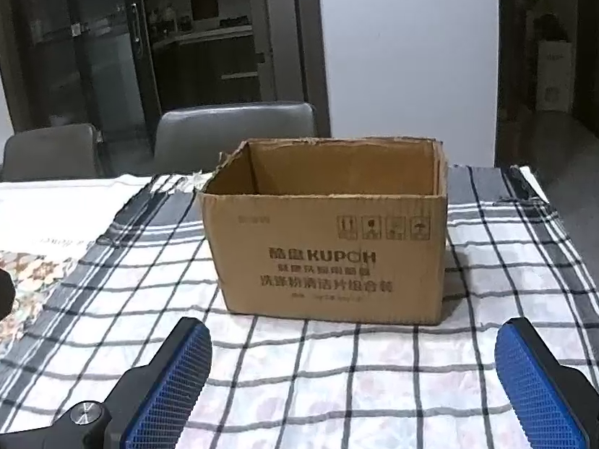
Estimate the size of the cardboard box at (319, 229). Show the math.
True size ≈ 22.8 cm
Edge pixels: (205, 228), (445, 231)
Size in the image = sqrt((445 - 205)^2 + (231 - 228)^2) = 240 px
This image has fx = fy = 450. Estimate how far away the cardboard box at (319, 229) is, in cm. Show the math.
Distance from the camera = focal length * true size / size in the image = 450 * 22.8 / 240 = 42.8 cm
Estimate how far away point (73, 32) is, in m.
1.57
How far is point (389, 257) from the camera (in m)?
0.41
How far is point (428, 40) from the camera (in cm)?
140.3
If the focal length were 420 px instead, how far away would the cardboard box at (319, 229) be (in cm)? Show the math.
Distance from the camera = focal length * true size / size in the image = 420 * 22.8 / 240 = 39.9 cm
